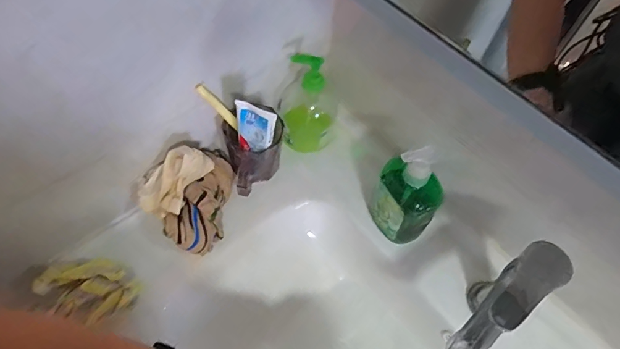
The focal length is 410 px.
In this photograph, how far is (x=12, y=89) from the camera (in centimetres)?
33.6

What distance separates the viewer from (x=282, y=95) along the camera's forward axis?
616 mm

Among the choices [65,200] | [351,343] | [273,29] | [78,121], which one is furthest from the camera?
[351,343]

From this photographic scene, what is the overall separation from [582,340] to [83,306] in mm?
592

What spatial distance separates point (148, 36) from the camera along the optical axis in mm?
391

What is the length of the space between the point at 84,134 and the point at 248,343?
1.199 feet

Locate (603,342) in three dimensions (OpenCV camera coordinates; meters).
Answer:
(0.352, 0.201, 0.490)

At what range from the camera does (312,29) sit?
557 mm

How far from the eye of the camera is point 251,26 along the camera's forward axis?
48.2 cm

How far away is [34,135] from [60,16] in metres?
0.120

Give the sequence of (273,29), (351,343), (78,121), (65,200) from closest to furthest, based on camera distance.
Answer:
(78,121) → (65,200) → (273,29) → (351,343)

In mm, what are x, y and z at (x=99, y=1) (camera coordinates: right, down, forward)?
(-175, -143, 339)

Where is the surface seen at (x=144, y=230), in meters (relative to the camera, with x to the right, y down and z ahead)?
(-0.215, 0.072, 0.536)

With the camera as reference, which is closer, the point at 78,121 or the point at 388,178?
the point at 78,121

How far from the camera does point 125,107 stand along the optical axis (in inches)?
17.01

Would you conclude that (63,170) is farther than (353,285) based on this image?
No

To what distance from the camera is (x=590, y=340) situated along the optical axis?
0.500 meters

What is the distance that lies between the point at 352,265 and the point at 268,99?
0.282 meters

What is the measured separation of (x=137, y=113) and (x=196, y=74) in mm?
79

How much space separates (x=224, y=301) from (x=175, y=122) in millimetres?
263

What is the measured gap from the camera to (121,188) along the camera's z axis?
509mm

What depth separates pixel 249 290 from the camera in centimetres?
60.2

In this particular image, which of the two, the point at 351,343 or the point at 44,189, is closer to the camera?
the point at 44,189
